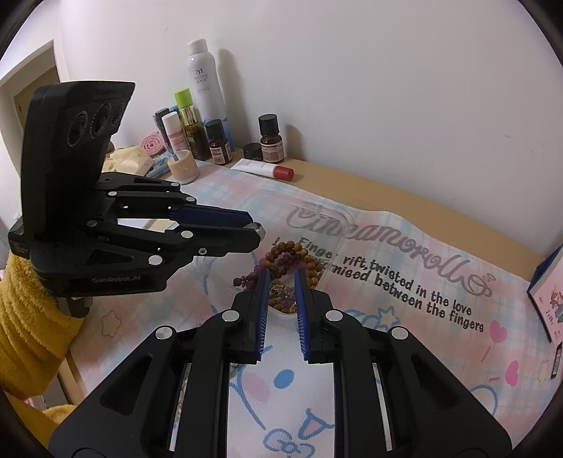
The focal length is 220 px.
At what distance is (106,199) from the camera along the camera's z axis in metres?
0.112

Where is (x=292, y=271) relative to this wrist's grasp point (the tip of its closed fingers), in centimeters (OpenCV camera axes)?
(1.0, 0.8, 7.0)

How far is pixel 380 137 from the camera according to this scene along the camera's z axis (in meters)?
0.270

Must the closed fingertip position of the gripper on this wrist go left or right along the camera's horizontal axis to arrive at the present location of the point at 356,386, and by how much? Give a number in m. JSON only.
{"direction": "right", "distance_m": 0.021}

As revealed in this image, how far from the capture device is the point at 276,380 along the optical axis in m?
0.141

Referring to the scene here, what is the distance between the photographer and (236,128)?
408 mm

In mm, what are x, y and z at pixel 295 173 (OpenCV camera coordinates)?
(23, -79, 336)

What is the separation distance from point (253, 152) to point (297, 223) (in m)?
0.174

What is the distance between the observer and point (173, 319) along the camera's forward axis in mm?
184

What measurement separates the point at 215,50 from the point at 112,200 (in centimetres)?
35.6

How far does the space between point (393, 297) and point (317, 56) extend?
314 mm

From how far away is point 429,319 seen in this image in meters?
0.154

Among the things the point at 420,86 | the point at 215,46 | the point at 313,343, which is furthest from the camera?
the point at 215,46

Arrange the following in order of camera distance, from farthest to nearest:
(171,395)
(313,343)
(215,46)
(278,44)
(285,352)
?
(215,46) > (278,44) > (285,352) > (313,343) > (171,395)

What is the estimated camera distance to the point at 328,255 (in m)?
0.222

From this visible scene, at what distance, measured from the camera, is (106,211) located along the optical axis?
0.102 meters

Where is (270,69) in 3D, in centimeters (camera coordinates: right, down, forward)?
(-1.7, -24.8, 28.4)

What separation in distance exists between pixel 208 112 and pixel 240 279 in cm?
30.7

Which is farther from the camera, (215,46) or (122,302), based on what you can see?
(215,46)

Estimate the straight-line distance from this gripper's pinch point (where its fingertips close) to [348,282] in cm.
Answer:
9.2

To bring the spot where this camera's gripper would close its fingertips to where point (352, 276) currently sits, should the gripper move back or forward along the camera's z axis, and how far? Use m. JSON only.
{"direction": "forward", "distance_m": 0.067}

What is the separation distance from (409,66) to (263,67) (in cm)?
22.6

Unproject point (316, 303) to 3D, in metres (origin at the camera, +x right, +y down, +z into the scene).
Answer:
(0.016, 0.034, 0.089)

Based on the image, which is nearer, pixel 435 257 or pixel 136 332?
pixel 136 332

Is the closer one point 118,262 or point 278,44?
point 118,262

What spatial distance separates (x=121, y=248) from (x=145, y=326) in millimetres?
146

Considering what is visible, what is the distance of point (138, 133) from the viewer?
638 millimetres
